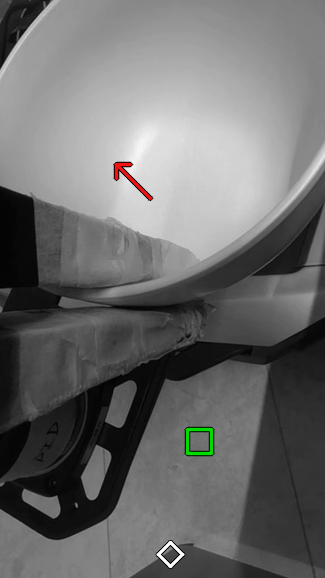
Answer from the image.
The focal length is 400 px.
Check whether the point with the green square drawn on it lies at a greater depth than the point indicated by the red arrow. yep
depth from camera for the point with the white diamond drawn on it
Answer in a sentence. The z-distance from the camera to the point with the white diamond drawn on it is 0.571 m.
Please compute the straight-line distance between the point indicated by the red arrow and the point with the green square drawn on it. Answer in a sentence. As the crow flies, the point indicated by the red arrow to the point with the green square drawn on it is 0.631 m.
